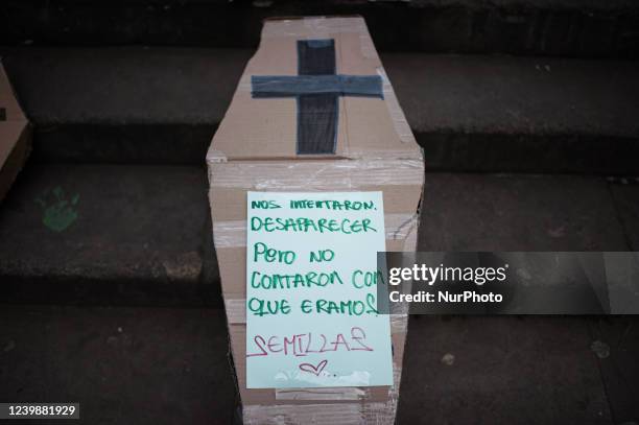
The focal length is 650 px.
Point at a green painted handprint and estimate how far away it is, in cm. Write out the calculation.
Position in the image: (57, 209)
Opposite edges: (54, 187), (62, 230)
Apparent span = √((62 − 54)² + (230 − 187)²) = 44 px
Actual span ≈ 10.9 cm
Distance from the camera = focal length × actual span / apparent span = 650 × 10.9 / 44 = 161.0 cm
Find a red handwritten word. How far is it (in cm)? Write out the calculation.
Position in the image: (309, 344)
Opposite edges: (246, 354), (365, 339)
Apparent span = √((365 − 246)² + (354 − 339)²) = 120 px
Actual span ≈ 22.4 cm
Distance from the camera = focal length × actual span / apparent span = 650 × 22.4 / 120 = 121.3 cm
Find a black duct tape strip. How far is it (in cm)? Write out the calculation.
Position in the image: (316, 94)
Opposite edges: (311, 40), (323, 154)
Apparent span = √((323 − 311)² + (154 − 40)²) = 115 px
Actual span ≈ 25.0 cm
Distance from the camera = focal length × actual span / apparent span = 650 × 25.0 / 115 = 141.3 cm
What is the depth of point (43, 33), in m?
1.82
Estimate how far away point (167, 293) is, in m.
1.57
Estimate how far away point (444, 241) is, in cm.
159.3
